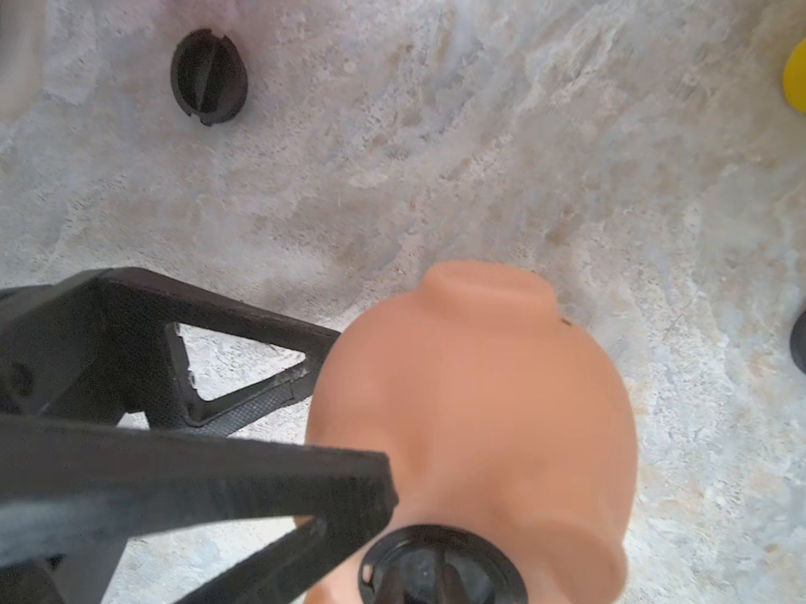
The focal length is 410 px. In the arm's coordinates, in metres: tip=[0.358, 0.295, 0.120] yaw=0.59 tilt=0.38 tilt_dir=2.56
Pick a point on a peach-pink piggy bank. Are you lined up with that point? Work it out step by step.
Peach-pink piggy bank: pixel (485, 377)
Where the gripper would land: (422, 576)
Gap right in the picture ≈ 0.014 m
Gap up in the picture ≈ 0.045 m
Picture right, in the arm's axes = (cos(yaw), sin(yaw)) = (cos(0.59), sin(0.59)) = (0.831, 0.556)
Picture up, in the arm's axes = (-sin(yaw), cos(yaw)) = (-0.556, 0.831)
Move = gap right × picture right + gap up × picture up = 0.014 × (0.831, 0.556) + 0.045 × (-0.556, 0.831) = (-0.013, 0.045) m
New position = tip + move = (0.358, 0.295) + (-0.013, 0.045) = (0.345, 0.340) m
Length of the move = √((-0.013)² + 0.045²) = 0.047 m
Lined up (within 0.02 m)? 0.047 ≥ 0.02, so no
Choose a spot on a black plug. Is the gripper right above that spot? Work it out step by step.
Black plug: pixel (494, 588)
Where the gripper would land: (422, 576)
Gap right in the picture ≈ 0.018 m
Gap up in the picture ≈ -0.002 m
Picture right, in the arm's axes = (cos(yaw), sin(yaw)) = (cos(0.59), sin(0.59)) = (0.831, 0.556)
Picture up, in the arm's axes = (-sin(yaw), cos(yaw)) = (-0.556, 0.831)
Move = gap right × picture right + gap up × picture up = 0.018 × (0.831, 0.556) + (-0.002) × (-0.556, 0.831) = (0.016, 0.008) m
New position = tip + move = (0.358, 0.295) + (0.016, 0.008) = (0.374, 0.303) m
Length of the move = √(0.016² + 0.008²) = 0.018 m
Lined up (within 0.02 m)? 0.018 < 0.02, so yes
